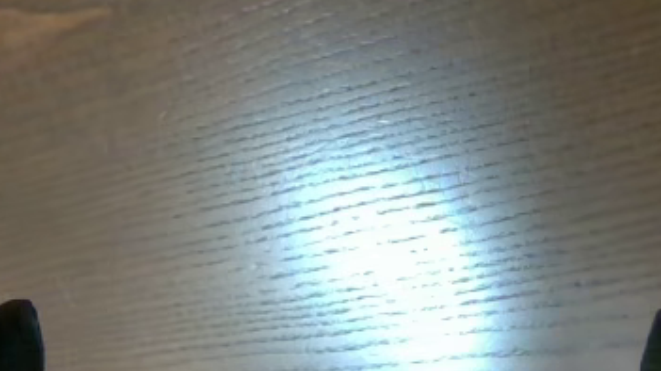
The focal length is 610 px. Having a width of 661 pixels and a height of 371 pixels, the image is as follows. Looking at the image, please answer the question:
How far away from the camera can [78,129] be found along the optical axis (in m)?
0.220

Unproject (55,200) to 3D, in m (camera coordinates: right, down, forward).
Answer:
(-0.104, 0.005, 0.235)

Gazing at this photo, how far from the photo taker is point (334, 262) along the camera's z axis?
0.741 ft

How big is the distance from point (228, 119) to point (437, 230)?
8.1 centimetres

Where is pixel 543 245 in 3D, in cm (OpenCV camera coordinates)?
(7.3, 2.0, 20.9)

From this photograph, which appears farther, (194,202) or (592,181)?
(194,202)

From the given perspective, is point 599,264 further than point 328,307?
No

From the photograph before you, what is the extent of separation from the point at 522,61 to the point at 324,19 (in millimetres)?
62

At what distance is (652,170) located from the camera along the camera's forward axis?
0.191 m

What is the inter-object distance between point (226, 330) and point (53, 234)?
3.04 inches

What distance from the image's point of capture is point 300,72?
197 millimetres

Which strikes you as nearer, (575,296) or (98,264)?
(575,296)

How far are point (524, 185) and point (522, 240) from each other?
0.067ft

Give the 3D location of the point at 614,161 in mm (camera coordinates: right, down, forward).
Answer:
(90, -8, 192)

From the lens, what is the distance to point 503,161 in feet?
0.649

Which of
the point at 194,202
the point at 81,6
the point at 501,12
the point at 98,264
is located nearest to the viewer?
the point at 501,12

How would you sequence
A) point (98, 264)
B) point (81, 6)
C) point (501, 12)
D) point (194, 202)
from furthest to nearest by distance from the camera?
1. point (98, 264)
2. point (194, 202)
3. point (81, 6)
4. point (501, 12)

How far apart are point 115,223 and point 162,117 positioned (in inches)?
1.96

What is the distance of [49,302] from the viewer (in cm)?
25.8

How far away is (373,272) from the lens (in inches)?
8.85

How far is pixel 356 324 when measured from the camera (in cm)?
23.6

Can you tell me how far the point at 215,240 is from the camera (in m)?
0.230

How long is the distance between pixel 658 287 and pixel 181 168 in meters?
0.170
